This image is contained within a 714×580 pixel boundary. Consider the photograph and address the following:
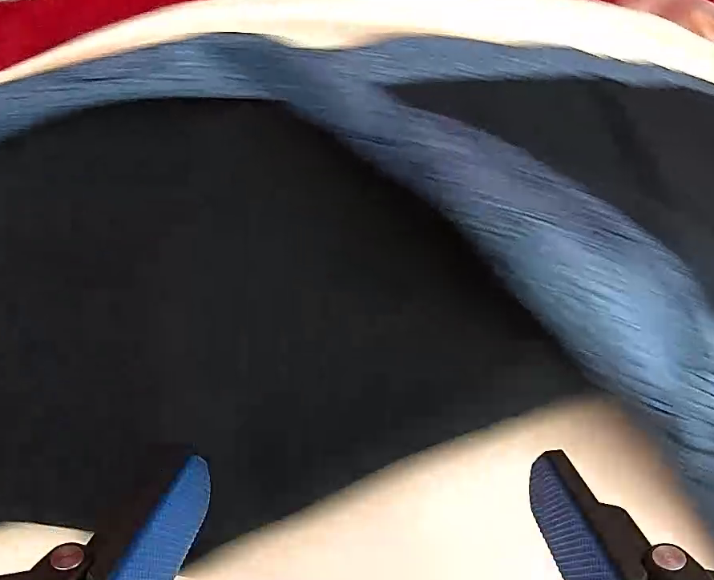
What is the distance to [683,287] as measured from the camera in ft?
0.554

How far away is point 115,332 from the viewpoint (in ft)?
0.593

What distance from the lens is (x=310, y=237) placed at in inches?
7.96

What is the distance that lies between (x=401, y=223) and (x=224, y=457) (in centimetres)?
11.9

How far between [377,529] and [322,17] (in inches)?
10.29

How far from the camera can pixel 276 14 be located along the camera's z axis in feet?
0.807

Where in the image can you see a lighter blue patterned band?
[596,274]

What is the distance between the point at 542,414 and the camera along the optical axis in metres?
0.201

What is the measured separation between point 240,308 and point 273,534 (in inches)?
3.47

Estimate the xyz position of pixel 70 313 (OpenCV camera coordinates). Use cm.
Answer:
(-12.0, 0.9, 18.2)

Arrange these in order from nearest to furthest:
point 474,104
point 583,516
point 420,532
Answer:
point 583,516, point 420,532, point 474,104

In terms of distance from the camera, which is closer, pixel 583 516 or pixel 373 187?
pixel 583 516

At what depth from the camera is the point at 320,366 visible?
0.609 feet

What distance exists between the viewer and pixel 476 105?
0.250 meters

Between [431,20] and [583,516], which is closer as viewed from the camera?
[583,516]

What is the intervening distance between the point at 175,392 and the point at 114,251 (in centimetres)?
6.8

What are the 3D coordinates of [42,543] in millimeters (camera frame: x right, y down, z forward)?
(-126, 98, 147)

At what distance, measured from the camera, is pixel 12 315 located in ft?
0.593
